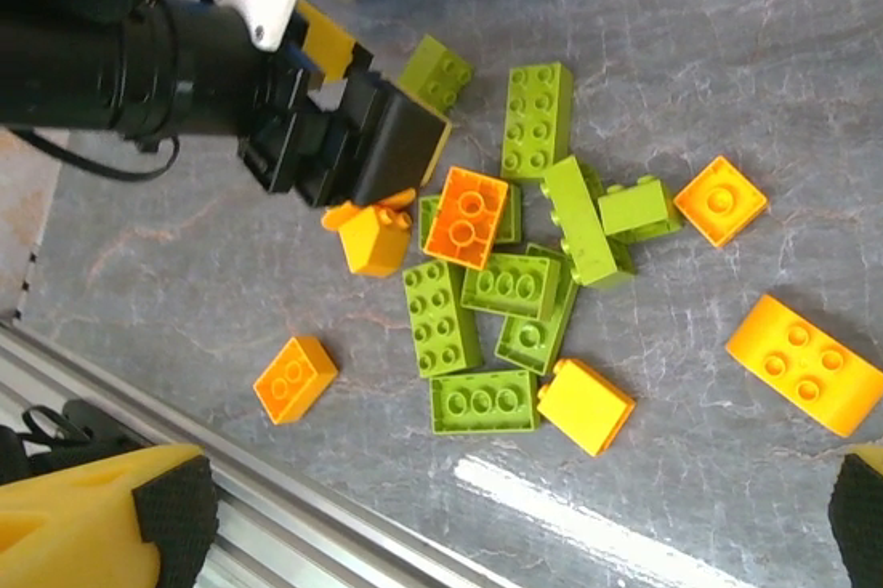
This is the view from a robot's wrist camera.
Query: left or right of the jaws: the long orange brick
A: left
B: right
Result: B: right
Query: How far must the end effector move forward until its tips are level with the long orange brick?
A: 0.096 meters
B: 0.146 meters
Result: B: 0.146 meters
